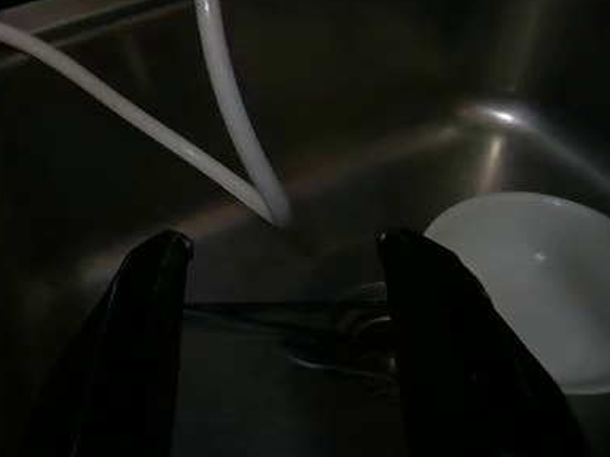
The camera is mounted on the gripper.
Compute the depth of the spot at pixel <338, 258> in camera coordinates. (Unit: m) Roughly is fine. 0.50 m
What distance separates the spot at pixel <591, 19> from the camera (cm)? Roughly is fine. 49 cm
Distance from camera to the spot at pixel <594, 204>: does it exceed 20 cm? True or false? True
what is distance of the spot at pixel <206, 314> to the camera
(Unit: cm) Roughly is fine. 46 cm
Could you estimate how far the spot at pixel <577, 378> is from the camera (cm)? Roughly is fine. 43 cm
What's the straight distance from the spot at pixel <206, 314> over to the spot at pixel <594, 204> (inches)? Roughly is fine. 12 in
